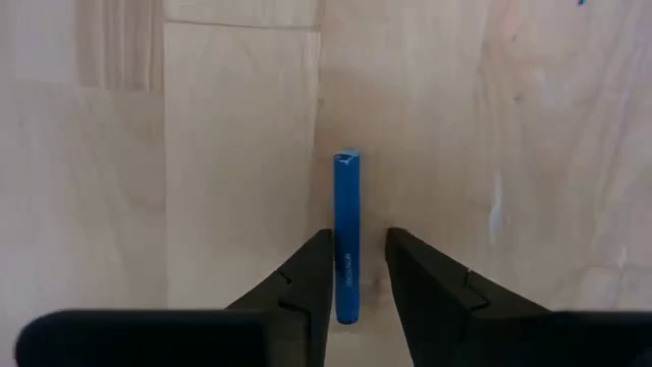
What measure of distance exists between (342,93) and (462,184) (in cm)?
4.6

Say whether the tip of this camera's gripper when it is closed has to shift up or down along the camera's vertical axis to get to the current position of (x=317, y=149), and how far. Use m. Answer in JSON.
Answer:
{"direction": "up", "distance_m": 0.029}

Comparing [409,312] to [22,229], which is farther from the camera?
[22,229]

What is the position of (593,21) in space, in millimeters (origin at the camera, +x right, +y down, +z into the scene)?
(73, -45, 90)

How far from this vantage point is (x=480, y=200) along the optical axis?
10.1 centimetres

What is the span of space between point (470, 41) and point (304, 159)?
58mm

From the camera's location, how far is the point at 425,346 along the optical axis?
7.5 centimetres

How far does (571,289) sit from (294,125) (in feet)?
0.341

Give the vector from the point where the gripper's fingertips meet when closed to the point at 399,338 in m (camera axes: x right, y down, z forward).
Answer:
(0.014, 0.035, 0.003)

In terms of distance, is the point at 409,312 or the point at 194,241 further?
the point at 194,241

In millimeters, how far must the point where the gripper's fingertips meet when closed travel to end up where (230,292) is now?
47

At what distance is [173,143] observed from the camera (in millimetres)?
101

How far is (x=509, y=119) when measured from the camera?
0.096m

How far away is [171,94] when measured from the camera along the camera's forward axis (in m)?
0.098

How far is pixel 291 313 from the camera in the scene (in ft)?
0.176

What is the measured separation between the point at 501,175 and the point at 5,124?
154 mm

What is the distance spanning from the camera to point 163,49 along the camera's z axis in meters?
0.095

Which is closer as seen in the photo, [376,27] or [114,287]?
[376,27]

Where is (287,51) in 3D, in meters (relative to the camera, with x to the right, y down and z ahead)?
(-0.011, -0.038, 0.094)

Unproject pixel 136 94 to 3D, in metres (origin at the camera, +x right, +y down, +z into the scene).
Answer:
(-0.058, -0.027, 0.098)

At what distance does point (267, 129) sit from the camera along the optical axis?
0.099 meters

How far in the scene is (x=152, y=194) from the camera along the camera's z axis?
0.344ft

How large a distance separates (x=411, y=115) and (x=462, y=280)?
0.050 meters

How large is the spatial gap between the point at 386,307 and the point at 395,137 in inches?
2.23

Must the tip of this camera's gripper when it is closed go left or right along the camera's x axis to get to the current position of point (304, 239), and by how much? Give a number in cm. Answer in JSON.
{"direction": "left", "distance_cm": 1.8}
